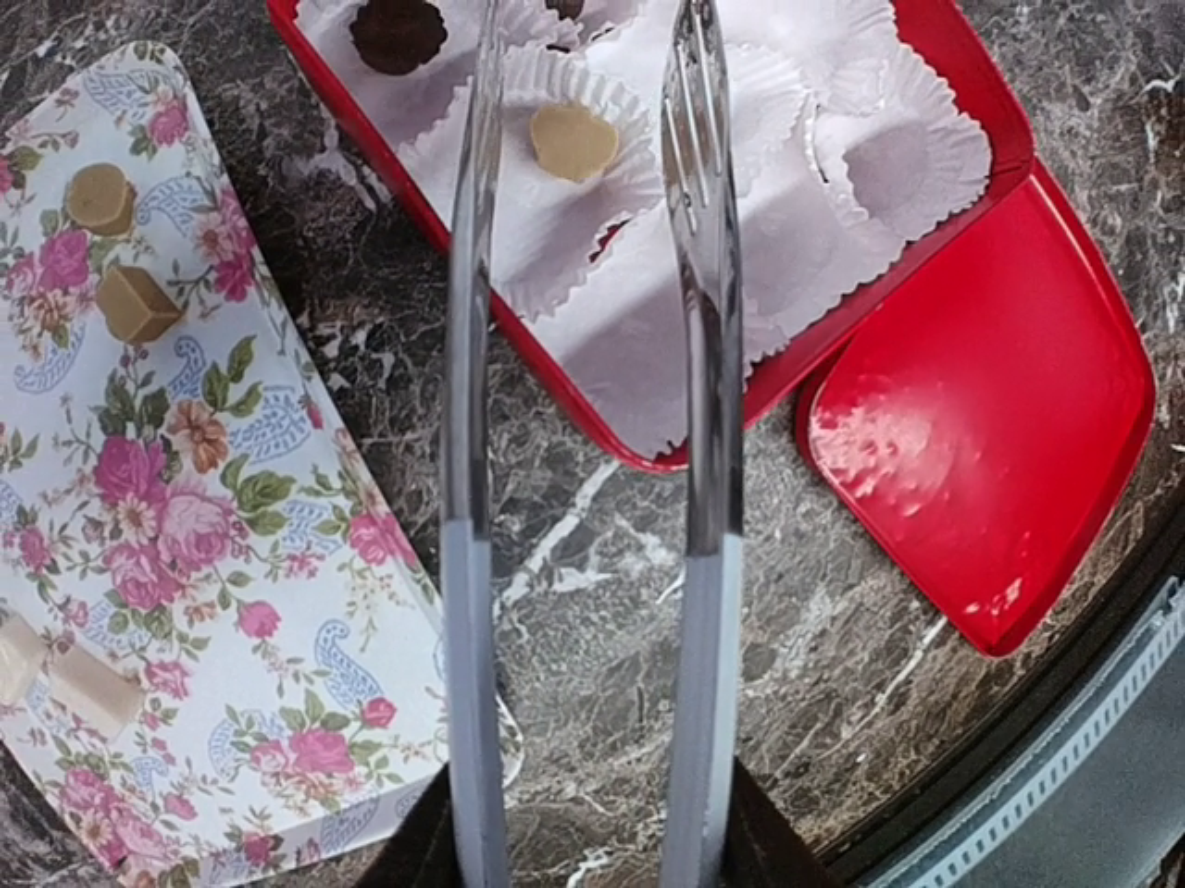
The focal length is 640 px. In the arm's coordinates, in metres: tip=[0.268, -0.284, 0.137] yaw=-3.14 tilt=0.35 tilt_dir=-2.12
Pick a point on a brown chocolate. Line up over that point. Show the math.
Brown chocolate: pixel (400, 36)
Spot straight below the gripper: (520, 565)
Offset right in the image ≈ -0.037 m
Offset up in the image ≈ 0.172 m
Image right, in the arm's axes = (cos(yaw), sin(yaw)) = (cos(-3.14), sin(-3.14)) = (-1.000, -0.002)
Image up, in the arm's axes = (-sin(yaw), cos(yaw)) = (0.002, -1.000)
Move = offset right × image right + offset up × image up = -0.037 × (-1.000, -0.002) + 0.172 × (0.002, -1.000) = (0.037, -0.172) m
Goal = tip + move = (0.268, -0.284) + (0.037, -0.172) = (0.305, -0.456) m
Length of the move = √(0.037² + (-0.172)²) = 0.176 m
Lined up before the move (within 0.02 m)? 0.176 ≥ 0.02, so no
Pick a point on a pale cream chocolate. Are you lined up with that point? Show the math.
Pale cream chocolate: pixel (137, 309)
Spot straight below the gripper: (520, 565)
Offset right in the image ≈ -0.118 m
Offset up in the image ≈ 0.089 m
Image right, in the arm's axes = (cos(yaw), sin(yaw)) = (cos(-3.14), sin(-3.14)) = (-1.000, -0.002)
Image up, in the arm's axes = (-sin(yaw), cos(yaw)) = (0.002, -1.000)
Move = offset right × image right + offset up × image up = -0.118 × (-1.000, -0.002) + 0.089 × (0.002, -1.000) = (0.118, -0.089) m
Goal = tip + move = (0.268, -0.284) + (0.118, -0.089) = (0.386, -0.373) m
Length of the move = √(0.118² + (-0.089)²) = 0.148 m
Lined up (within 0.02 m)? 0.148 ≥ 0.02, so no
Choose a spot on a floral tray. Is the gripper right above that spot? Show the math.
Floral tray: pixel (215, 544)
Spot straight below the gripper: (520, 565)
Offset right in the image ≈ -0.105 m
Offset up in the image ≈ 0.011 m
Image right, in the arm's axes = (cos(yaw), sin(yaw)) = (cos(-3.14), sin(-3.14)) = (-1.000, -0.002)
Image up, in the arm's axes = (-sin(yaw), cos(yaw)) = (0.002, -1.000)
Move = offset right × image right + offset up × image up = -0.105 × (-1.000, -0.002) + 0.011 × (0.002, -1.000) = (0.105, -0.011) m
Goal = tip + move = (0.268, -0.284) + (0.105, -0.011) = (0.373, -0.295) m
Length of the move = √(0.105² + (-0.011)²) = 0.106 m
Lined up (within 0.02 m)? 0.106 ≥ 0.02, so no
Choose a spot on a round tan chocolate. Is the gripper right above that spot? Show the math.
Round tan chocolate: pixel (574, 139)
Spot straight below the gripper: (520, 565)
Offset right in the image ≈ 0.017 m
Offset up in the image ≈ 0.136 m
Image right, in the arm's axes = (cos(yaw), sin(yaw)) = (cos(-3.14), sin(-3.14)) = (-1.000, -0.002)
Image up, in the arm's axes = (-sin(yaw), cos(yaw)) = (0.002, -1.000)
Move = offset right × image right + offset up × image up = 0.017 × (-1.000, -0.002) + 0.136 × (0.002, -1.000) = (-0.017, -0.136) m
Goal = tip + move = (0.268, -0.284) + (-0.017, -0.136) = (0.251, -0.420) m
Length of the move = √((-0.017)² + (-0.136)²) = 0.137 m
Lined up (within 0.02 m)? 0.137 ≥ 0.02, so no
